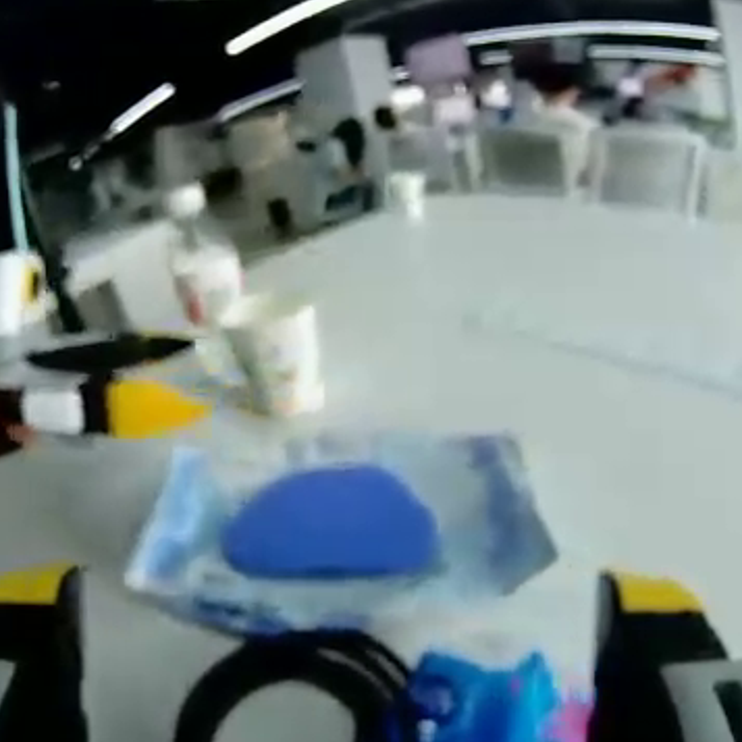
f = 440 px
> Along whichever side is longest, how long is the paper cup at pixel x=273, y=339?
9.4 centimetres or so.
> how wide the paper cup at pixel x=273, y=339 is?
5.9 centimetres or so.
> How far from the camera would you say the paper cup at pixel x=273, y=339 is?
Close to 29.5 centimetres.
